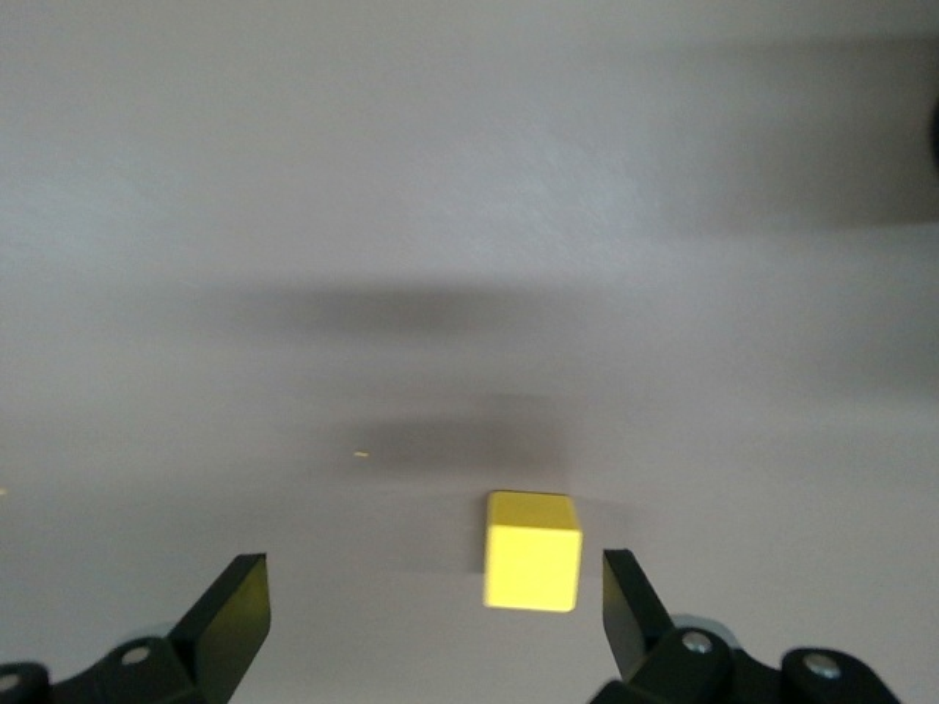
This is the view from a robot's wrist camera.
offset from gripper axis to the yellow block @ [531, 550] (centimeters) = right: 4.5 / down: 6.5
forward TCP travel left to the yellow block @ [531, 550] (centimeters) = 14.2
